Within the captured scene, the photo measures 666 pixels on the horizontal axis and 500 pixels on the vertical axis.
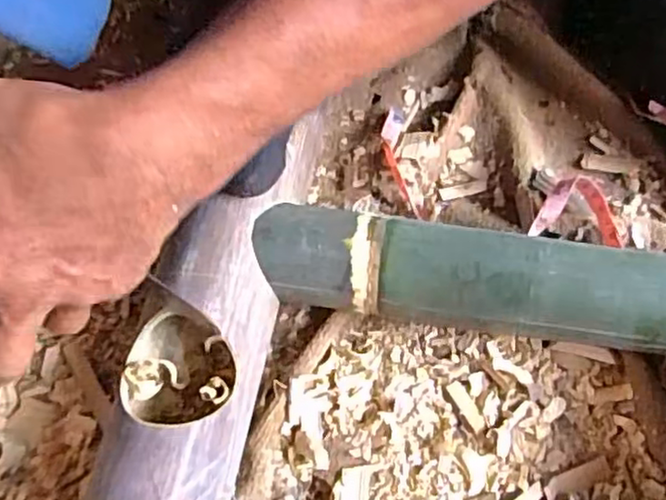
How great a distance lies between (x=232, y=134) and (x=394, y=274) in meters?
0.159

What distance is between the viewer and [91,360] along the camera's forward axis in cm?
47.7

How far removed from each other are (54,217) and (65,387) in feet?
0.729

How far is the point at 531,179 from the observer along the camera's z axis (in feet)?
1.570

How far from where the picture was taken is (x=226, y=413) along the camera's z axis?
0.398 metres

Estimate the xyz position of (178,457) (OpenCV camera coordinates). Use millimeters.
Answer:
(-84, 118, 376)

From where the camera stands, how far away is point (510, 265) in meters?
0.400

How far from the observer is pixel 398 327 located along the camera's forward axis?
1.535 ft

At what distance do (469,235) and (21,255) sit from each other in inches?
9.53

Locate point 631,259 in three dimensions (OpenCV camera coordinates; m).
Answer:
(0.183, 0.006, 0.392)

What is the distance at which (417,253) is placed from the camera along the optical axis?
16.19 inches

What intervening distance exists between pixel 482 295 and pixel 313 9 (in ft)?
0.653

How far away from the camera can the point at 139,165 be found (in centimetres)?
27.9

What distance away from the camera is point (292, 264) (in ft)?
1.399

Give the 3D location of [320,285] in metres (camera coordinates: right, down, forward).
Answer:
(-0.006, 0.025, 0.428)

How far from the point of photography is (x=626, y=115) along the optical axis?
19.51 inches
